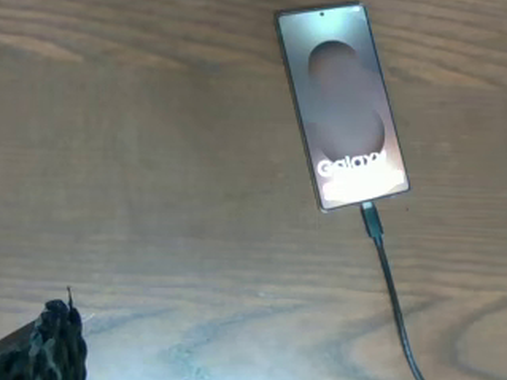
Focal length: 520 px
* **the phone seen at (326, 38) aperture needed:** 76 mm
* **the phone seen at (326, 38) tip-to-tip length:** 163 mm
